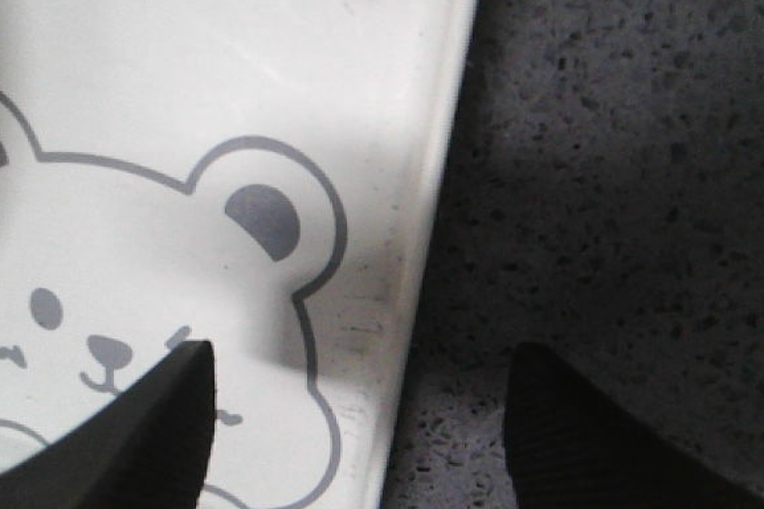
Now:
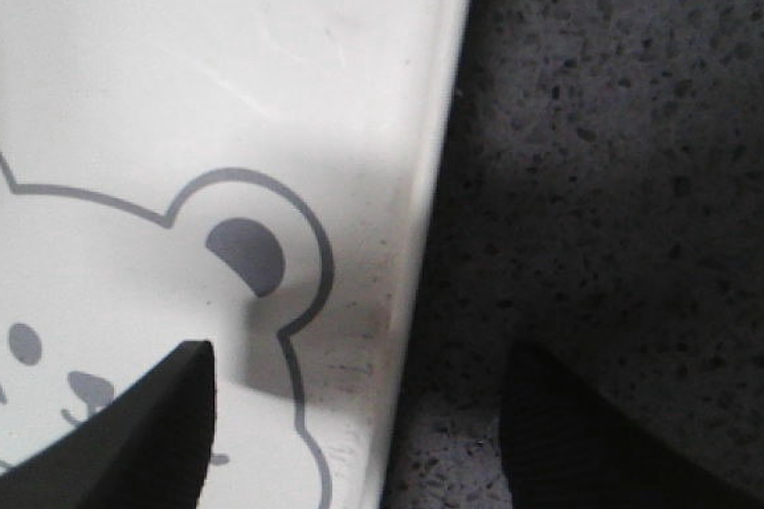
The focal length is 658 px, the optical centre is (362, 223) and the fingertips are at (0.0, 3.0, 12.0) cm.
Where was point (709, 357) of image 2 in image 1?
[702, 317]
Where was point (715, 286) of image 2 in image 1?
[709, 248]
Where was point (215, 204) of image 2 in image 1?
[234, 171]
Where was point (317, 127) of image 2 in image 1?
[335, 98]
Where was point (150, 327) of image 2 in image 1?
[169, 292]
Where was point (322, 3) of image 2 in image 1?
out of view
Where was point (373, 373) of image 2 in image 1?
[384, 335]
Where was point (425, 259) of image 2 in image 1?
[435, 227]
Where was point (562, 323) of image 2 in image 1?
[563, 285]
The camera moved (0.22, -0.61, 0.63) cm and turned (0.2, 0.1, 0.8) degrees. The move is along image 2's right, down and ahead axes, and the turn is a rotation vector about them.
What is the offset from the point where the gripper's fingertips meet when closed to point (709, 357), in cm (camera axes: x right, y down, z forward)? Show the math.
Same point in image 1: (702, 317)
Lens distortion: small
Without the rotation = (702, 317) rotated by (-0.2, -0.1, -0.8) degrees = (702, 315)
Parallax in y = 315 - 357 = -42 px
Pixels from centre = 315 - 223 = 92 px
Depth = (focal length * move down - pixels from centre * move ahead) / parallax = (658 * (-0.61) - 92 * 0.63) / (-42) = (-401.38 - 57.96) / (-42) = -459.34 / (-42) = 10.9 cm
Right of the camera = (x - centre x) * depth / focal length = (709 - 362) * 10.9 / 658 = 5.7 cm
Down from the camera = (y - centre y) * depth / focal length = (357 - 223) * 10.9 / 658 = 2.2 cm
From the fingertips = (right, down, depth) - fingertips = (5.7, 2.2, 10.9) - (0.0, 3.0, 12.0) = (5.7, -0.8, -1.1) cm
Would closing now pinch that exact spot? no
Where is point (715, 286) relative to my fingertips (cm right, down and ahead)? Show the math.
Same point in image 1: (709, 248)
Lens distortion: small
Without the rotation = (709, 248) rotated by (-0.2, -0.1, -0.8) degrees = (708, 245)
Parallax in y = 245 - 286 = -41 px
Pixels from centre = 245 - 223 = 22 px
Depth = (focal length * move down - pixels from centre * move ahead) / parallax = (658 * (-0.61) - 22 * 0.63) / (-41) = (-401.38 - 13.86) / (-41) = -415.24 / (-41) = 10.1 cm
Right of the camera = (x - centre x) * depth / focal length = (715 - 362) * 10.1 / 658 = 5.4 cm
Down from the camera = (y - centre y) * depth / focal length = (286 - 223) * 10.1 / 658 = 1.0 cm
From the fingertips = (right, down, depth) - fingertips = (5.4, 1.0, 10.1) - (0.0, 3.0, 12.0) = (5.4, -2.0, -1.9) cm
Would closing now pinch that exact spot? no
